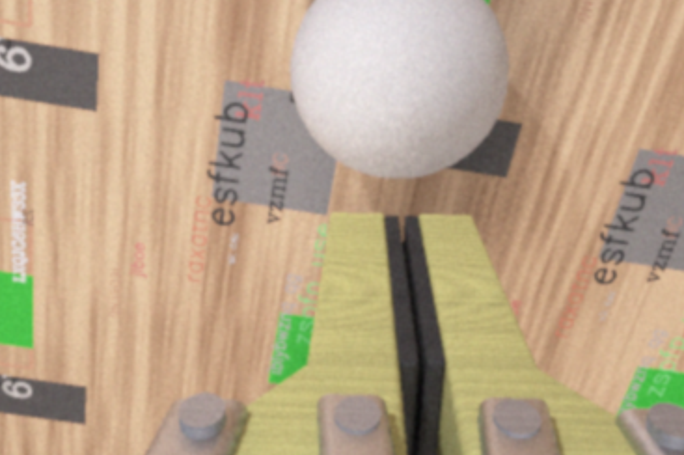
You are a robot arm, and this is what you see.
end effector move to the ball (L/R, U/D, F/B):
Right by 0.7 centimeters, then up by 0.1 centimeters, then forward by 10.2 centimeters.
fingertip offset to point 614,282:
Right by 11.3 centimeters, then down by 12.1 centimeters, then forward by 17.3 centimeters.
